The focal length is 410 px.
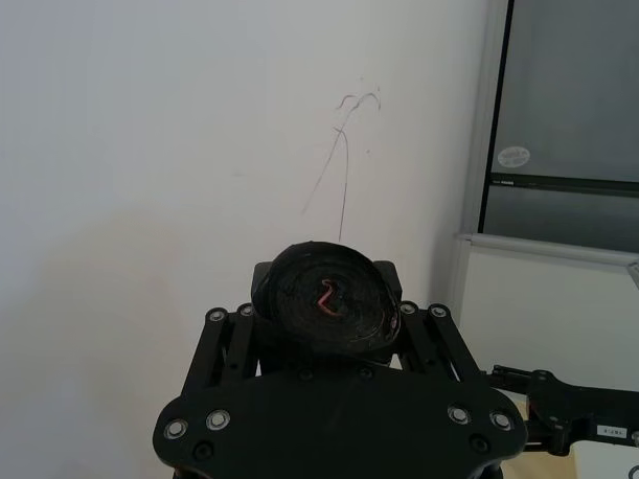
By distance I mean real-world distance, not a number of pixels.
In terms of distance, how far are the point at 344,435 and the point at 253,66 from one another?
250mm

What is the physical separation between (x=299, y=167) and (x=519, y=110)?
85.6 centimetres

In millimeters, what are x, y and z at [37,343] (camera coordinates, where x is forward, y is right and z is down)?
(182, -128, 47)

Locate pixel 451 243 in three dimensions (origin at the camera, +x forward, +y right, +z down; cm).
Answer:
(97.3, 31.0, 0.9)

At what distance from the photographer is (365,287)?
0.147m

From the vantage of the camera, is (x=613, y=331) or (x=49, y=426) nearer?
(x=49, y=426)

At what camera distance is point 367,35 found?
427mm

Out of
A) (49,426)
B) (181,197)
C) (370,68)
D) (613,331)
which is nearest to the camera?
(49,426)

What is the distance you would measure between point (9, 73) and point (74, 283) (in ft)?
0.310

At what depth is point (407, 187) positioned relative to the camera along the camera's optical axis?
24.49 inches

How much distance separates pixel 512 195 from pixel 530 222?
0.081 metres

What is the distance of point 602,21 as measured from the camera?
90.1 centimetres

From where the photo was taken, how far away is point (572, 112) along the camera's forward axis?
95.4 centimetres

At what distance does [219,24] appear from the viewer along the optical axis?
0.250 metres

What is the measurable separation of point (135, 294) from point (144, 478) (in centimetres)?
11.4

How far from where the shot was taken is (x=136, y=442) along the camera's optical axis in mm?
234

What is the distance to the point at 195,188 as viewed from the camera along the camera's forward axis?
0.255m

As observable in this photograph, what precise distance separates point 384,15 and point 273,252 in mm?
303

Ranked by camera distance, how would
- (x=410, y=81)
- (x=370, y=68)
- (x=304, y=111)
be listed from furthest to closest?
1. (x=410, y=81)
2. (x=370, y=68)
3. (x=304, y=111)

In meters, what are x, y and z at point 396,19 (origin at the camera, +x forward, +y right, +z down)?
(0.484, 0.091, -0.259)

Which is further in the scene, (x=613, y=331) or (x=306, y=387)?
(x=613, y=331)

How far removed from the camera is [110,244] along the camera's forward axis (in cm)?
21.0

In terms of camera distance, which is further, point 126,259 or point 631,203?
point 631,203
